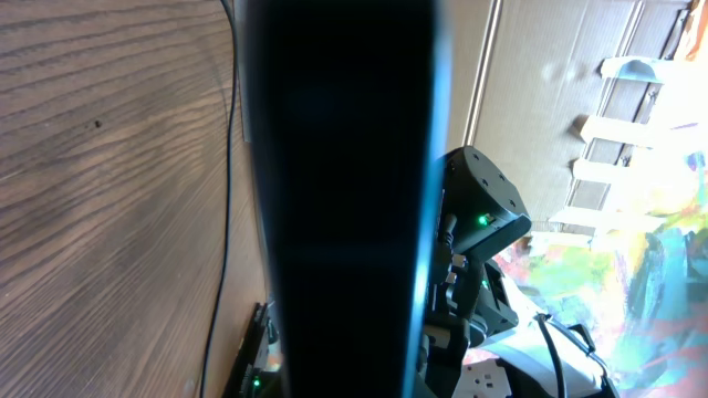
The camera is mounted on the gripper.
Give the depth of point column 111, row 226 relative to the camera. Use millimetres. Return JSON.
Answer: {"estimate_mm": 221}
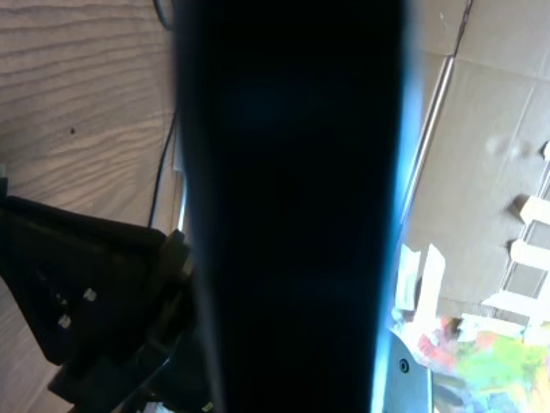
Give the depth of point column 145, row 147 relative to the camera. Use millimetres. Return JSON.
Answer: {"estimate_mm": 450}
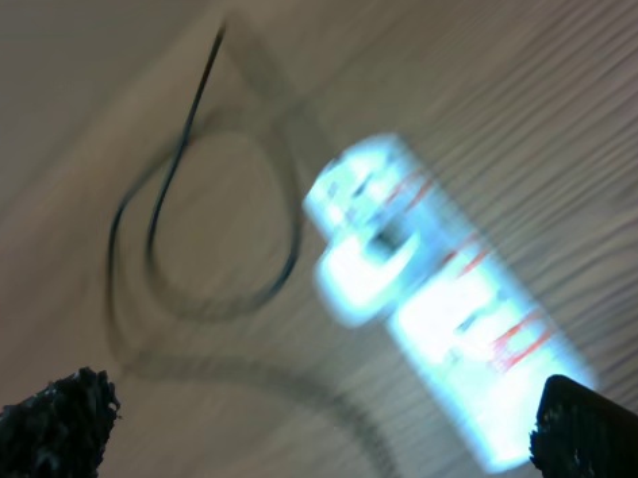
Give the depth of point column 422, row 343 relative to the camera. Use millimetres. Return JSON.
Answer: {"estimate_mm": 251}
